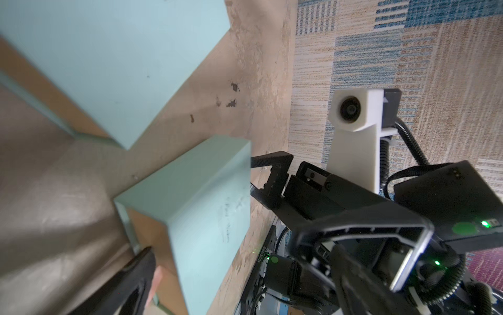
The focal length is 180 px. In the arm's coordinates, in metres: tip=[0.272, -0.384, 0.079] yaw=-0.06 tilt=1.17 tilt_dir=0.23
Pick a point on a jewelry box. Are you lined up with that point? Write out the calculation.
Jewelry box: at (201, 196)
Where the gripper would land if it went straight down: (209, 240)
Gap right in the picture ≈ -0.007 m
Gap up in the picture ≈ 0.029 m
Picture right, in the arm's axes = (cos(yaw), sin(yaw)) = (cos(-0.06), sin(-0.06)) = (0.998, -0.060)
Picture up, in the arm's axes = (-sin(yaw), cos(yaw)) = (0.060, 0.998)
Move = gap right × picture right + gap up × picture up = -0.007 × (0.998, -0.060) + 0.029 × (0.060, 0.998) = (-0.005, 0.029) m
Goal = tip + move = (0.272, -0.384) + (-0.005, 0.029) = (0.267, -0.355) m
Distance to move = √((-0.005)² + 0.029²) = 0.029 m
Lined up (within 0.02 m)? 0.029 ≥ 0.02, so no
